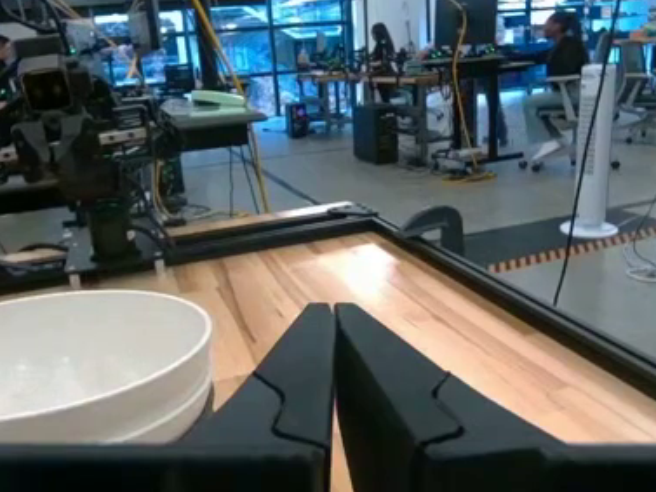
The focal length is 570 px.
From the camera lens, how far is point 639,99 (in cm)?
457.7

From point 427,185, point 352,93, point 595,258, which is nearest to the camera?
point 595,258

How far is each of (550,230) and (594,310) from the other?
82.4 cm

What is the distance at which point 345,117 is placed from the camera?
5504 millimetres

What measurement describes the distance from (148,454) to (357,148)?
202.71 inches

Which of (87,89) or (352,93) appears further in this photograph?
(352,93)

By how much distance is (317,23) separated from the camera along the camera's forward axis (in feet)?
16.765

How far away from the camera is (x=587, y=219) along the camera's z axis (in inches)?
125.73

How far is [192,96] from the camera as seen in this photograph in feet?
3.939

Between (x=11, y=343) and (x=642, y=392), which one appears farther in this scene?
(x=642, y=392)

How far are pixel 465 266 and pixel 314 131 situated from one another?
199.68 inches

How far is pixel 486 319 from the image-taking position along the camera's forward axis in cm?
56.8

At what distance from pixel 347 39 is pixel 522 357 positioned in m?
5.068

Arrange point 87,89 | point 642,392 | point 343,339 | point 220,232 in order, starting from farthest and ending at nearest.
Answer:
point 220,232, point 87,89, point 642,392, point 343,339

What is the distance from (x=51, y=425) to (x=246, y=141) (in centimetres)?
105.9

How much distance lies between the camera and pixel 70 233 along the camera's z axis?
834 mm

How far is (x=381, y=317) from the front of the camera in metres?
0.582

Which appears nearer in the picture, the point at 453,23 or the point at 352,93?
the point at 453,23

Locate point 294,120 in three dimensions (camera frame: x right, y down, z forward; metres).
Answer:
(-0.323, -1.193, 5.317)

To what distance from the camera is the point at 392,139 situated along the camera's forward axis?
4745mm

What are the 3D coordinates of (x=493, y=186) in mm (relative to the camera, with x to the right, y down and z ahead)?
(1121, -408, 3936)

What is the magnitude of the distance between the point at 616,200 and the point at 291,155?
286.8cm

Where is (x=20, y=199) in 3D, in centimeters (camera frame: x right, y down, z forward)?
(-61.0, -9.3, 106.6)
